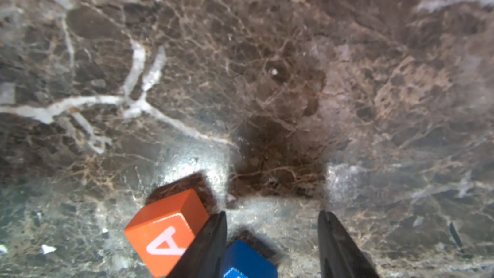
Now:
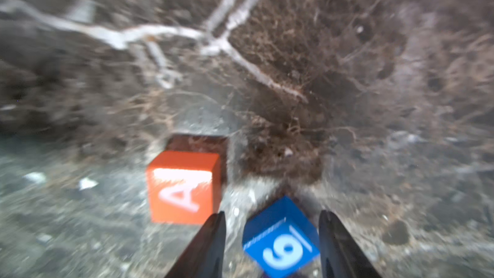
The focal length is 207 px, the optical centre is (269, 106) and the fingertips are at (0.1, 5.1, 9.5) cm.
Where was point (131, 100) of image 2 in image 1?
[70, 168]
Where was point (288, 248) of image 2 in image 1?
out of view
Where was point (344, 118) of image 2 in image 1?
[279, 158]
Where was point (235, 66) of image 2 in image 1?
[159, 124]
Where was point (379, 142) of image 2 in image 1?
[321, 177]
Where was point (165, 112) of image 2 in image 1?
[103, 175]
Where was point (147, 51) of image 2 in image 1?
[74, 121]
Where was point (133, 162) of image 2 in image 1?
[85, 225]
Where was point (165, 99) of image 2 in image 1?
[101, 164]
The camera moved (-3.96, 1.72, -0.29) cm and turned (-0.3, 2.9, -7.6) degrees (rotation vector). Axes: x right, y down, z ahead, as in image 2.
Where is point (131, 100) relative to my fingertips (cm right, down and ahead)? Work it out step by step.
In image 1: (70, 168)
Lens distortion: small
With the camera's turn undone = (70, 168) rotated by (0.3, -2.9, 7.6) degrees = (42, 141)
Shift in x = 42 - 131 = -89 px
Pixels from centre = 42 - 269 = -227 px
Depth = (focal length * move right - pixels from centre * move ahead) / shift = (207 * (-3.96) - (-227) * (-0.29)) / (-89) = (-819.72 - 65.83) / (-89) = -885.55 / (-89) = 9.9 cm
Right of the camera = (x - centre x) * depth / focal length = (131 - 269) * 9.9 / 207 = -6.6 cm
Down from the camera = (y - centre y) * depth / focal length = (100 - 106) * 9.9 / 207 = -0.3 cm
Offset = (right, down, depth) - fingertips = (-6.6, -0.3, 9.9) - (0.1, 5.1, 9.5) = (-6.7, -5.4, 0.4) cm
Is that point where the fingertips would close? no
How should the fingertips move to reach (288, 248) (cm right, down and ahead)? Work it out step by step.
In image 1: out of view, so can't triangulate
Depth by eye: about 10.2 cm
Right of the camera: about 0.9 cm
Down from the camera: about 6.5 cm
Offset = (right, down, depth) - fingertips = (0.9, 6.5, 10.2) - (0.1, 5.1, 9.5) = (0.8, 1.4, 0.7) cm
Is that point where the fingertips would close? maybe
